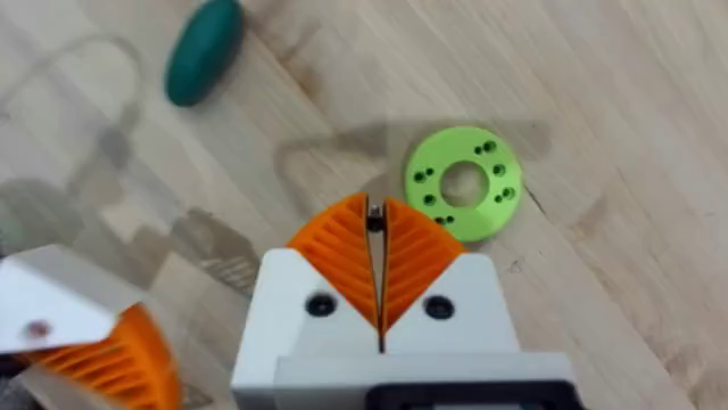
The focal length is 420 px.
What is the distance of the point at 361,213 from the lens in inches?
6.63

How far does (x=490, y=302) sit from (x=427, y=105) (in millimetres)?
237

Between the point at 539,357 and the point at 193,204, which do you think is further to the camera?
the point at 193,204

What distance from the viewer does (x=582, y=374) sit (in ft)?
1.183

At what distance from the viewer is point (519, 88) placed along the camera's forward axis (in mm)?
331

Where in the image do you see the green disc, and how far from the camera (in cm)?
[463,183], 33.8 cm

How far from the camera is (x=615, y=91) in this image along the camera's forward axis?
1.088 ft

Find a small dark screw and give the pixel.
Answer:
[373, 214]

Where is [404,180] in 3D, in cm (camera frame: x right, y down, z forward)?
(2.9, -1.5, 33.9)

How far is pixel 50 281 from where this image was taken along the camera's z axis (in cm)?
17.9

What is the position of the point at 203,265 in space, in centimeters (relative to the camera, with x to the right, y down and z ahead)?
(-13.9, 5.6, 35.0)

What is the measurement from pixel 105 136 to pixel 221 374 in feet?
0.729

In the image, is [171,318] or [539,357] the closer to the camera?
[539,357]

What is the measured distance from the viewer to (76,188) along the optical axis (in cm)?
34.3

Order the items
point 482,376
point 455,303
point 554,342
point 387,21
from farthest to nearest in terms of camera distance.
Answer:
1. point 554,342
2. point 387,21
3. point 455,303
4. point 482,376

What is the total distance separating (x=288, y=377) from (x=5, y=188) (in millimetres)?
380

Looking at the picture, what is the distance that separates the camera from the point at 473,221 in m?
0.326

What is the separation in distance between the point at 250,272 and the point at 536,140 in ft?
0.849

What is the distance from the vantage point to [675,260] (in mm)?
349
